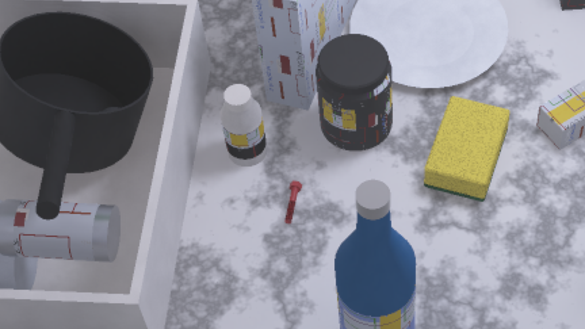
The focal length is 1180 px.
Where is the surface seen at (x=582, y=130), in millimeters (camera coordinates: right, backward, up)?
(342, -1373, 40)

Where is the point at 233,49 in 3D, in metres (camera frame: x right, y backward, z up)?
(-0.073, -1.500, 0.145)

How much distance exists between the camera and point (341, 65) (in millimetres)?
1316

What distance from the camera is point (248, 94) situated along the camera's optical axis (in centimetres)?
132.0

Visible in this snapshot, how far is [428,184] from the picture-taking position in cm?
135.5

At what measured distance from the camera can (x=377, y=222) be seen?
101.2 cm

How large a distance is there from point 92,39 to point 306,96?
260mm

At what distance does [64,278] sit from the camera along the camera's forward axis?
1325 millimetres

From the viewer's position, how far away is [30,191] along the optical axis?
4.576 feet

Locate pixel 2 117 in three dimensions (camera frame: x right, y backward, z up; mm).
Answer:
(-317, -1332, 52)

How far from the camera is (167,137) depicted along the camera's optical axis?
1278mm

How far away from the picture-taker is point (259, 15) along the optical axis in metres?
1.320

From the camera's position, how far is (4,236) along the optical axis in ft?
3.991
